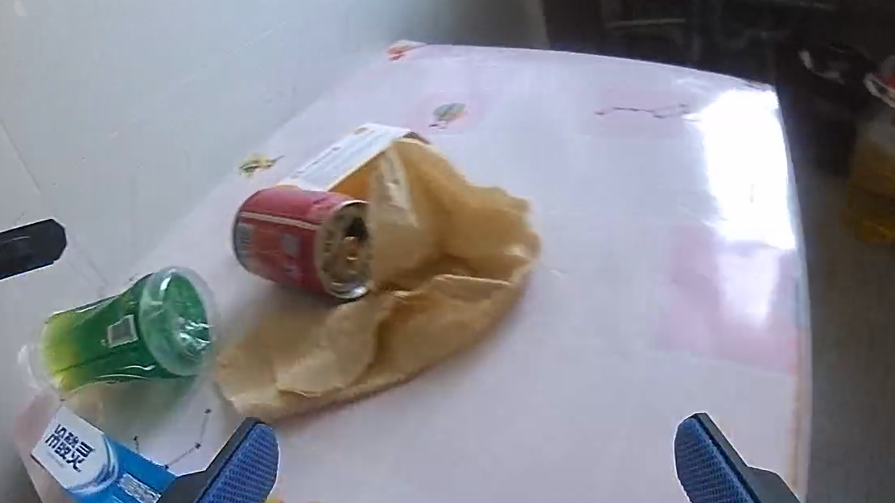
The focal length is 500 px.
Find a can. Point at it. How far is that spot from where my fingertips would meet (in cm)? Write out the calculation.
Where the fingertips would meet: at (485, 424), depth ≈ 12.9 cm
Can: at (305, 242), depth ≈ 26.5 cm
Forward = object depth − fingertip depth = 26.5 − 12.9 = 13.6 cm
Right of the fingertips ≈ -10.0 cm
Down from the fingertips ≈ -6.2 cm
Total distance = √(forward² + right² + down²) = √(13.6² + (-10.0)² + (-6.2)²) = 18.0 cm
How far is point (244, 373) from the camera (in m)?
0.28
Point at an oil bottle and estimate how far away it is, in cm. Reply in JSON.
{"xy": [880, 178], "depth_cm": 72.7}
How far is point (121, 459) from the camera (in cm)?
20.4
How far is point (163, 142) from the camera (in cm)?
48.0
